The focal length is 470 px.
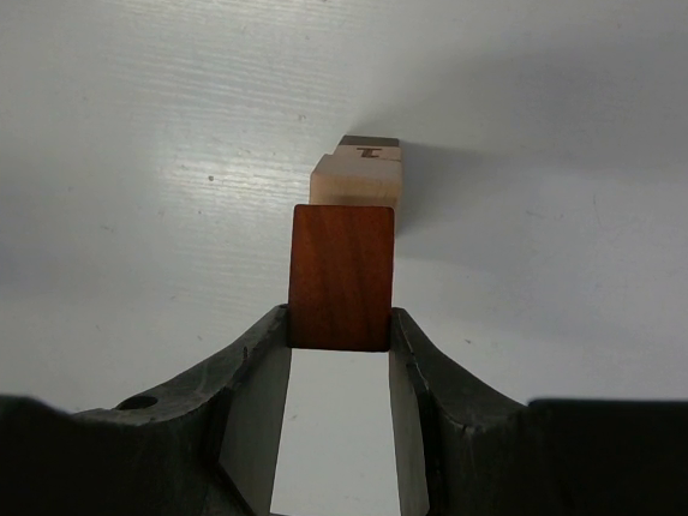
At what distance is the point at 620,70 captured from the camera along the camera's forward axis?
8.72 inches

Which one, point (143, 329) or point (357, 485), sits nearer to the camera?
point (143, 329)

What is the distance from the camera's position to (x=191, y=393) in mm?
82

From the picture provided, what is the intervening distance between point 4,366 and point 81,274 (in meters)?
0.114

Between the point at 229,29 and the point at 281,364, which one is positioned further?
the point at 229,29

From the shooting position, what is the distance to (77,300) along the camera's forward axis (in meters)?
0.315

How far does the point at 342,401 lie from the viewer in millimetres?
328

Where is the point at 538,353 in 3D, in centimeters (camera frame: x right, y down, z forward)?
(12.3, 6.0, 29.4)

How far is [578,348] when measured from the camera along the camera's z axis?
290 millimetres

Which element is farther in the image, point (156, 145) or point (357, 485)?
point (357, 485)

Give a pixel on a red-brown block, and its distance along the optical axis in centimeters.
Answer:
(340, 275), 13.8 centimeters

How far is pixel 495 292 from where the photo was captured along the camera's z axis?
27.9 centimetres

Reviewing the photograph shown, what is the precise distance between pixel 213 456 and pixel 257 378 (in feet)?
0.097

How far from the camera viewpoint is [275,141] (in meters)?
0.255

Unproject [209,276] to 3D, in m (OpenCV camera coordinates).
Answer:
(-0.084, 0.012, 0.296)

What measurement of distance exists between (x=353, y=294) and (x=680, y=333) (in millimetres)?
247

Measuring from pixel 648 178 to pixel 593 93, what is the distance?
56 mm

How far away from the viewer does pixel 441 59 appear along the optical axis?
22.8 cm
